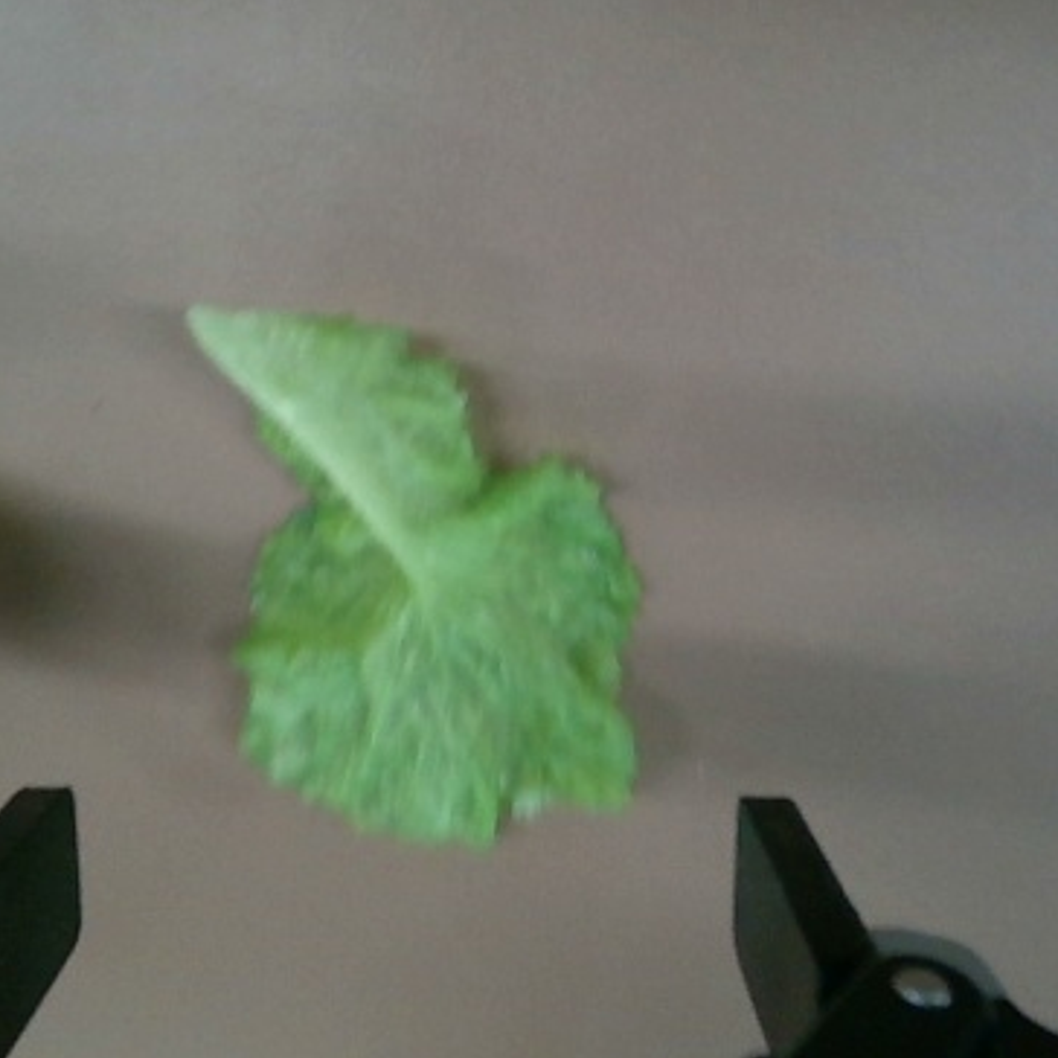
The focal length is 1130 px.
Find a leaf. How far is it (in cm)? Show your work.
Pixel: (440, 603)
Endpoints: (255, 586), (621, 540)
Size in pixels = √((621 − 255)² + (586 − 540)²) = 369 px
True size ≈ 10.5 cm
Distance = focal length × true size / size in pixels = 1130 × 10.5 / 369 = 32.2 cm
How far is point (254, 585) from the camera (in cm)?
32.5
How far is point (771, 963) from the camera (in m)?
0.127
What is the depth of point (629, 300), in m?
0.307
